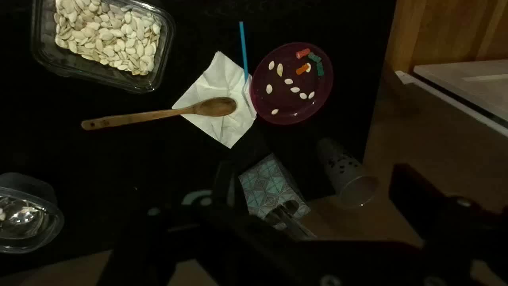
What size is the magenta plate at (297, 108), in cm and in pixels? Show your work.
True size ≈ 18.7 cm
Edges: (260, 115), (323, 52)
Size in the image = √((323 - 260)² + (115 - 52)²) = 89 px
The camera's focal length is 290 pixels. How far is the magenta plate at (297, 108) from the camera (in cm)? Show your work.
Distance from the camera = focal length · true size / size in the image = 290 · 18.7 / 89 = 60.9 cm
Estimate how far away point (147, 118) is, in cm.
58.4
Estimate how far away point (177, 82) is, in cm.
56.7
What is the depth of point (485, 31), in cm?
168.2
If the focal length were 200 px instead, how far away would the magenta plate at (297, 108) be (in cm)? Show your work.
Distance from the camera = focal length · true size / size in the image = 200 · 18.7 / 89 = 42.0 cm
